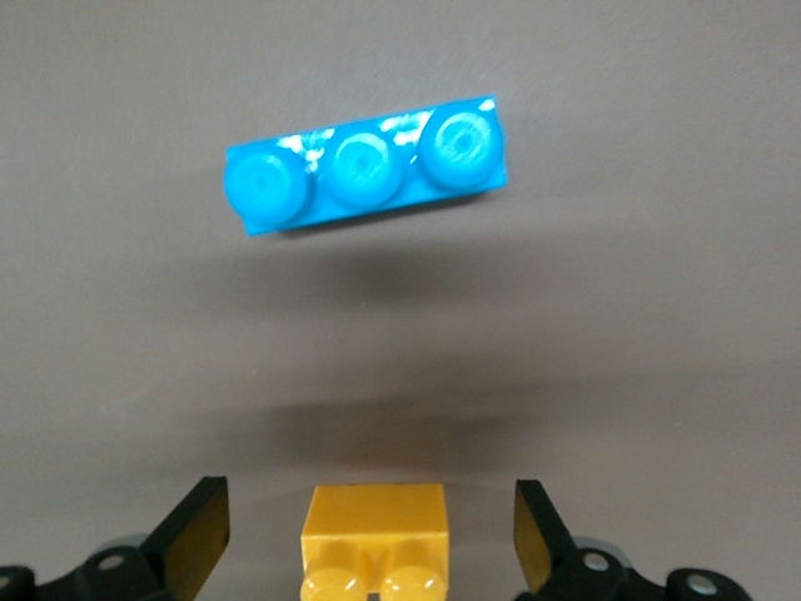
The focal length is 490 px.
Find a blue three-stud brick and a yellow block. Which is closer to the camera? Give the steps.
Blue three-stud brick: at (434, 153), depth: about 15.4 cm
Yellow block: at (373, 537), depth: about 20.4 cm
Comparison: 15.4 < 20.4
Answer: blue three-stud brick
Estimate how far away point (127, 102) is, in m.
0.19
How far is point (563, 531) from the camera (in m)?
0.12
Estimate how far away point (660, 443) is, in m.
0.23
